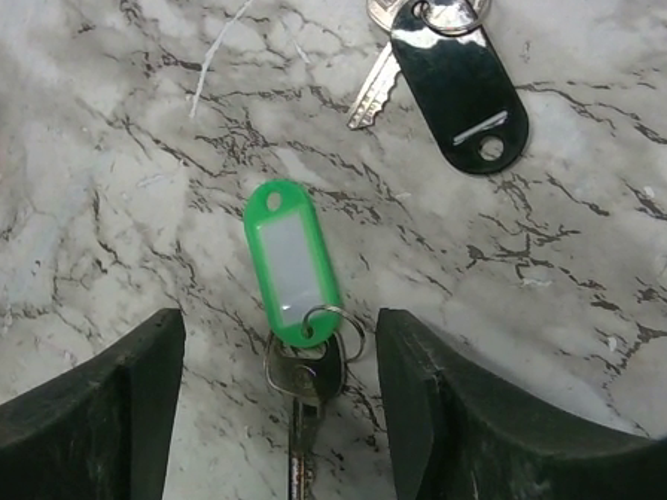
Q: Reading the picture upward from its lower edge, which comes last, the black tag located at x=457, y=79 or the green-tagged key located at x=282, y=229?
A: the black tag
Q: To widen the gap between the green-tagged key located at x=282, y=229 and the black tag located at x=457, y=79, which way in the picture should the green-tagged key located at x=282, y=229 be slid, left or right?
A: left
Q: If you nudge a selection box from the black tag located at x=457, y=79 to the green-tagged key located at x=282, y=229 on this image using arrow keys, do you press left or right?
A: left
